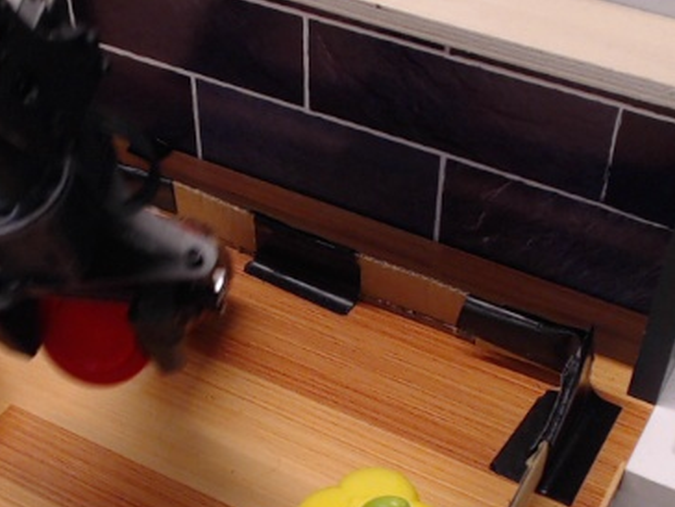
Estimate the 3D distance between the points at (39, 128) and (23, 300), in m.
0.12
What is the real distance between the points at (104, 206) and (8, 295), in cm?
5.3
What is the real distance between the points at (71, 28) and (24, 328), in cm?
13.5
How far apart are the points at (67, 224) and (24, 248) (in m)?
0.02
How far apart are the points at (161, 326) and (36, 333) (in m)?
0.07
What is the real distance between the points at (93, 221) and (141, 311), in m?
0.03
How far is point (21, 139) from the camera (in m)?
0.26
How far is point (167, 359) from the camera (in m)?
0.38
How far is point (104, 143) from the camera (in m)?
0.33
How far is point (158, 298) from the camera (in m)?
0.34
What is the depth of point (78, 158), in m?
0.31
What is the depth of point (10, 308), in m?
0.37
